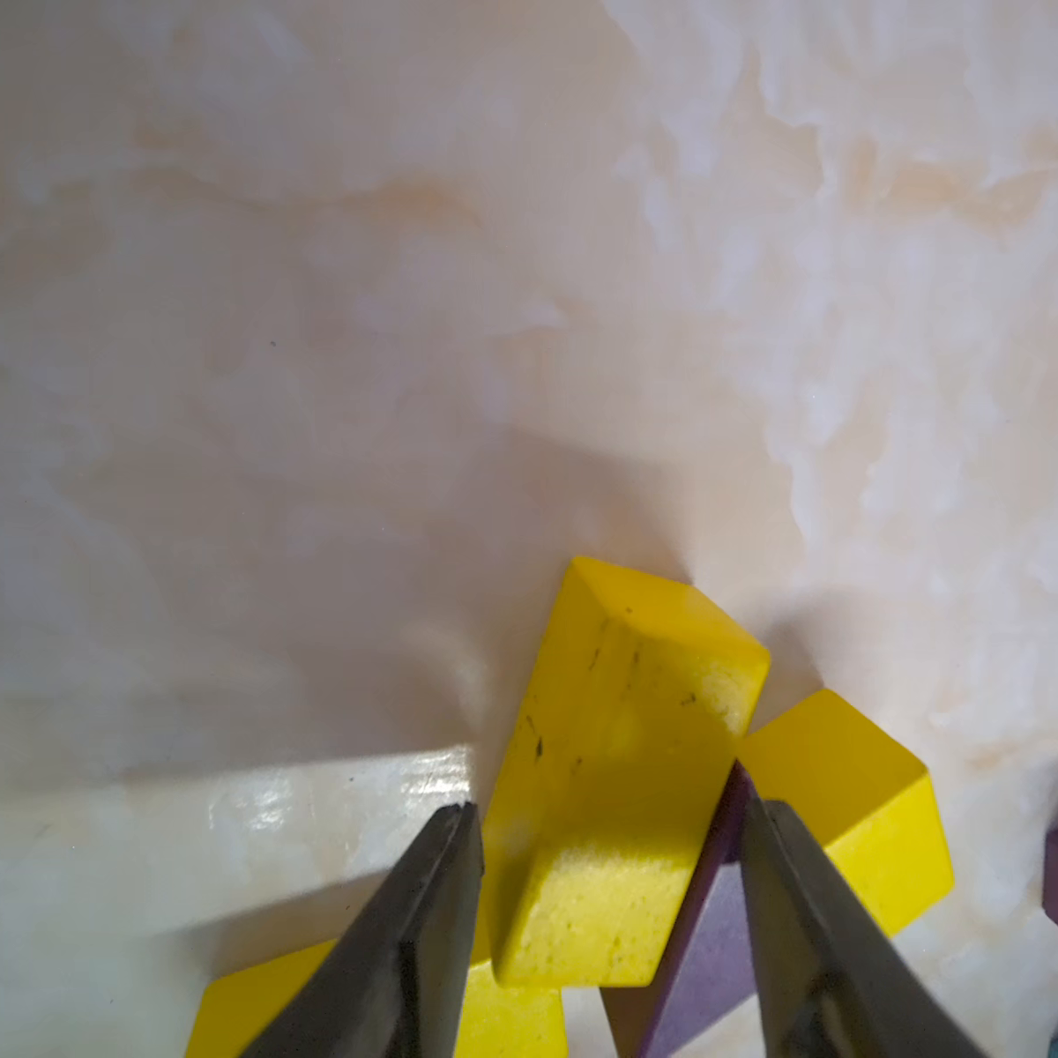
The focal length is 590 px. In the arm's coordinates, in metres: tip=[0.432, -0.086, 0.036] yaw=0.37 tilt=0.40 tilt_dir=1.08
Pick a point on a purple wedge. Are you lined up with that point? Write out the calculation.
Purple wedge: pixel (703, 915)
Spot straight below the gripper: (604, 841)
Offset right in the image ≈ 0.014 m
Offset up in the image ≈ -0.012 m
Image right, in the arm's axes = (cos(yaw), sin(yaw)) = (cos(0.37), sin(0.37)) = (0.932, 0.362)
Image up, in the arm's axes = (-sin(yaw), cos(yaw)) = (-0.362, 0.932)
Move = offset right · image right + offset up · image up = 0.014 · (0.932, 0.362) + (-0.012) · (-0.362, 0.932) = (0.017, -0.006) m
Goal = tip + move = (0.432, -0.086) + (0.017, -0.006) = (0.449, -0.092) m
Length of the move = √(0.017² + (-0.006)²) = 0.018 m
Lined up (within 0.02 m)? 0.018 < 0.02, so yes
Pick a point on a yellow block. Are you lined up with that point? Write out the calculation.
Yellow block: pixel (621, 733)
Spot straight below the gripper: (604, 841)
Offset right in the image ≈ 0.000 m
Offset up in the image ≈ 0.020 m
Image right, in the arm's axes = (cos(yaw), sin(yaw)) = (cos(0.37), sin(0.37)) = (0.932, 0.362)
Image up, in the arm's axes = (-sin(yaw), cos(yaw)) = (-0.362, 0.932)
Move = offset right · image right + offset up · image up = 0.000 · (0.932, 0.362) + 0.020 · (-0.362, 0.932) = (-0.007, 0.019) m
Goal = tip + move = (0.432, -0.086) + (-0.007, 0.019) = (0.425, -0.067) m
Length of the move = √((-0.007)² + 0.019²) = 0.02025 m
Lined up (within 0.02 m)? 0.02025 ≥ 0.02, so no
